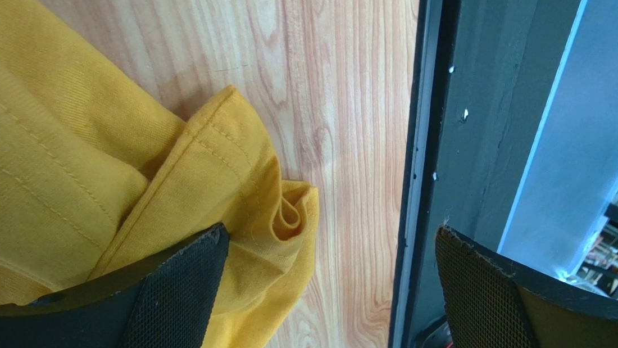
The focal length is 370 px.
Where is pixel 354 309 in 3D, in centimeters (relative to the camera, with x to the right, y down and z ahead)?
(3.3, 9.8, 26.0)

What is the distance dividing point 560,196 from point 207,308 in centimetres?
43.3

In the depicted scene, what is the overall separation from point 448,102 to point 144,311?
0.596ft

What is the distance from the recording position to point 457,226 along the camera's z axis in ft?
0.941

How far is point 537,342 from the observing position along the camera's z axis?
0.071 metres

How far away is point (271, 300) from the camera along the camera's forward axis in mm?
181

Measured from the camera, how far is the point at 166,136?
0.381 ft

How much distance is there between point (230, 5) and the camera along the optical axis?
4.60 inches

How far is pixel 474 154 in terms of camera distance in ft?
0.812

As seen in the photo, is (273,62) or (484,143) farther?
(484,143)

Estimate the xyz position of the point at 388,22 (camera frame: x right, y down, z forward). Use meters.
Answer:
(0.034, -0.064, 0.155)

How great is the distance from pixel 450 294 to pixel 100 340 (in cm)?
10.5

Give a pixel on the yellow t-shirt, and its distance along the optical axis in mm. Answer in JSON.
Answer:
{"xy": [75, 149], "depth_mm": 98}

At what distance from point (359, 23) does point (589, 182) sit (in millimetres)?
475

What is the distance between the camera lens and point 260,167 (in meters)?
0.139

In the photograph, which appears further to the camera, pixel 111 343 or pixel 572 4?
pixel 572 4

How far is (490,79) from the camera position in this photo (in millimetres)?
214
